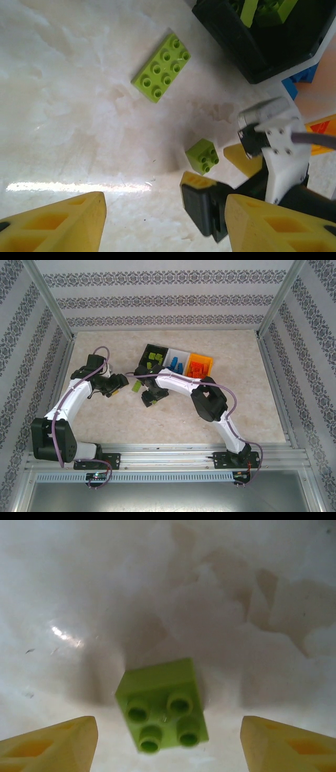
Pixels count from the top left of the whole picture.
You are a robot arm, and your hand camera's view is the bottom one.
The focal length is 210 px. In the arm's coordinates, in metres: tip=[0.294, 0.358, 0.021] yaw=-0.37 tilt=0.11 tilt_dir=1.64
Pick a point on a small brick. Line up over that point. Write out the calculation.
Small brick: at (163, 704)
Spot straight below the gripper: (169, 726)
Error right in the picture ≈ -0.002 m
Error up in the picture ≈ 0.019 m
Picture right, in the arm's axes = (cos(yaw), sin(yaw)) = (cos(-0.37), sin(-0.37)) = (0.932, -0.362)
Picture up, in the arm's axes = (-sin(yaw), cos(yaw)) = (0.362, 0.932)
Move = error right * picture right + error up * picture up = -0.002 * (0.932, -0.362) + 0.019 * (0.362, 0.932) = (0.005, 0.018) m
Target = tip + move = (0.294, 0.358) + (0.005, 0.018) = (0.299, 0.376) m
Length of the move = sqrt(0.005^2 + 0.018^2) = 0.019 m
Lined up already (within 0.02 m)? 0.019 < 0.02, so yes
